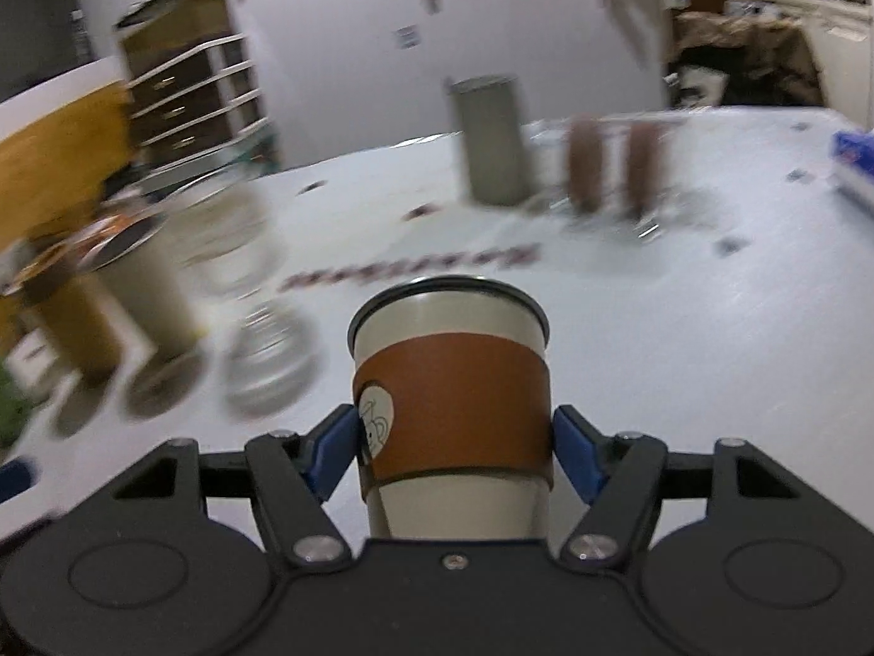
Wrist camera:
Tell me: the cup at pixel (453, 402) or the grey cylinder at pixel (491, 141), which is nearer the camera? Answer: cup
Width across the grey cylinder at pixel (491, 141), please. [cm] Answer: 6.1
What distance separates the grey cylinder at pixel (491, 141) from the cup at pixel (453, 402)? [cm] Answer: 33.5
